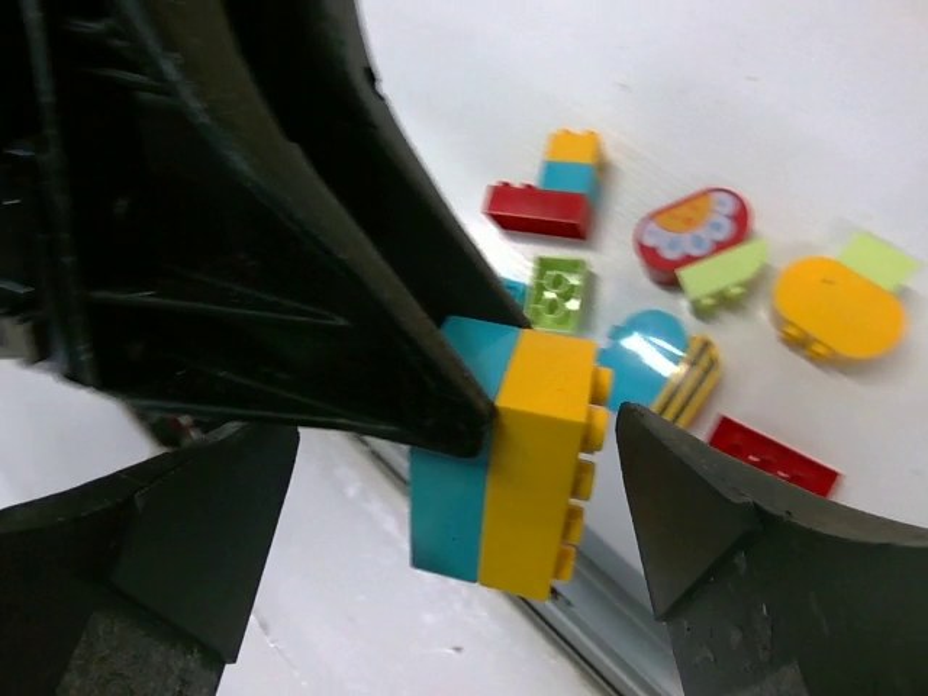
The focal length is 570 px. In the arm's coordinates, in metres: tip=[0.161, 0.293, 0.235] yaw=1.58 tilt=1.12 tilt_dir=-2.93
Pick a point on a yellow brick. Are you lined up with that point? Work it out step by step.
Yellow brick: at (548, 424)
Going straight down, the gripper lands at: (454, 416)
Error right in the image ≈ 0.029 m
Error up in the image ≈ -0.003 m
Image right, in the arm's axes = (cos(yaw), sin(yaw)) = (cos(1.58), sin(1.58)) = (-0.009, 1.000)
Image up, in the arm's axes = (-sin(yaw), cos(yaw)) = (-1.000, -0.009)
Move = error right × image right + error up × image up = 0.029 × (-0.009, 1.000) + (-0.003) × (-1.000, -0.009) = (0.003, 0.029) m
Target = tip + move = (0.161, 0.293) + (0.003, 0.029) = (0.164, 0.322) m
Distance to move = √(0.003² + 0.029²) = 0.029 m
Lined up (within 0.02 m)? 0.029 ≥ 0.02, so no
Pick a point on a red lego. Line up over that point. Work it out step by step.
Red lego: at (732, 438)
Going straight down, the gripper lands at: (454, 416)
Error right in the image ≈ 0.072 m
Error up in the image ≈ 0.001 m
Image right, in the arm's axes = (cos(yaw), sin(yaw)) = (cos(1.58), sin(1.58)) = (-0.009, 1.000)
Image up, in the arm's axes = (-sin(yaw), cos(yaw)) = (-1.000, -0.009)
Move = error right × image right + error up × image up = 0.072 × (-0.009, 1.000) + 0.001 × (-1.000, -0.009) = (-0.002, 0.072) m
Target = tip + move = (0.161, 0.293) + (-0.002, 0.072) = (0.159, 0.365) m
Distance to move = √((-0.002)² + 0.072²) = 0.072 m
Lined up before moving (within 0.02 m)? 0.072 ≥ 0.02, so no
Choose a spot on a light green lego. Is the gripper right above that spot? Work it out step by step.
Light green lego: at (867, 254)
Going straight down, the gripper lands at: (454, 416)
Error right in the image ≈ 0.142 m
Error up in the image ≈ 0.092 m
Image right, in the arm's axes = (cos(yaw), sin(yaw)) = (cos(1.58), sin(1.58)) = (-0.009, 1.000)
Image up, in the arm's axes = (-sin(yaw), cos(yaw)) = (-1.000, -0.009)
Move = error right × image right + error up × image up = 0.142 × (-0.009, 1.000) + 0.092 × (-1.000, -0.009) = (-0.093, 0.141) m
Target = tip + move = (0.161, 0.293) + (-0.093, 0.141) = (0.068, 0.434) m
Distance to move = √((-0.093)² + 0.141²) = 0.169 m
Lined up (within 0.02 m)? 0.169 ≥ 0.02, so no
